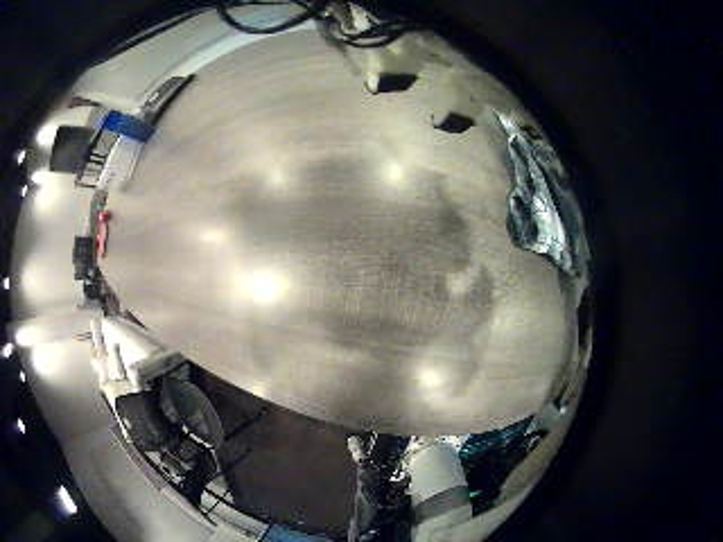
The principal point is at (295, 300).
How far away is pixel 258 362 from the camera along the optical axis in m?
0.187

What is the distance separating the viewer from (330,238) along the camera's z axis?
0.147m

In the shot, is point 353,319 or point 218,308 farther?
point 218,308

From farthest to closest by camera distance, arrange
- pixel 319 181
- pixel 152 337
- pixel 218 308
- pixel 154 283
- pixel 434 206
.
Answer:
pixel 152 337 → pixel 154 283 → pixel 218 308 → pixel 319 181 → pixel 434 206

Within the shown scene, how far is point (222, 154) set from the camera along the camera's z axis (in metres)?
0.182

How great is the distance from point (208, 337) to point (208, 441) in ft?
3.681

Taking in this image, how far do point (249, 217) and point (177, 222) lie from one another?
0.148 m

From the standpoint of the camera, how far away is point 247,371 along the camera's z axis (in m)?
0.194

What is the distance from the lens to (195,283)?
0.212 metres

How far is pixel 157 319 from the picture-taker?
26.2 cm

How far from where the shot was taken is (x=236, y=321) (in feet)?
0.631

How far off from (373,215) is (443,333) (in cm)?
12.3

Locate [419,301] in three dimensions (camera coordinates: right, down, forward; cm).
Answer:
(10.7, 0.1, 12.5)

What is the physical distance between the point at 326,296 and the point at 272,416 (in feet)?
4.305

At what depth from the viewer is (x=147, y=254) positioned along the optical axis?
0.262 meters

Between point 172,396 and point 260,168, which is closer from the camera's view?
point 260,168

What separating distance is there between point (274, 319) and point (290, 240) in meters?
0.082

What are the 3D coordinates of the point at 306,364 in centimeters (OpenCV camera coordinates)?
(1.2, 6.6, 16.7)

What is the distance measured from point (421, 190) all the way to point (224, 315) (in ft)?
0.813

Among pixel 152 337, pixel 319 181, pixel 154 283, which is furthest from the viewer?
pixel 152 337

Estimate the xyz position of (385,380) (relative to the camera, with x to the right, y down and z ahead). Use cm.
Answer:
(8.7, 7.7, 14.0)

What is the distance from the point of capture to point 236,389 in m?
1.186

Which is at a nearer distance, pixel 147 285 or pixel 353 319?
pixel 353 319
